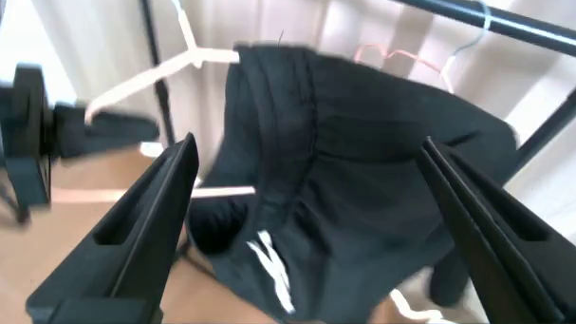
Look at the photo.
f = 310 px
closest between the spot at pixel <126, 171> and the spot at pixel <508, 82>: spot at pixel <508, 82>
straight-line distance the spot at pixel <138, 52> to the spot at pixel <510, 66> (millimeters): 1186
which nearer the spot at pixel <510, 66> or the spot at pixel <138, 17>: spot at pixel <510, 66>
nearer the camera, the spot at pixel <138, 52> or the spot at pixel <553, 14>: spot at pixel <553, 14>
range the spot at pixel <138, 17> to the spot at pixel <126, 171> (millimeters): 921
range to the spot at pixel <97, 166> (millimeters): 1651
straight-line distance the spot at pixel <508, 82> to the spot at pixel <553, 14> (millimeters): 137
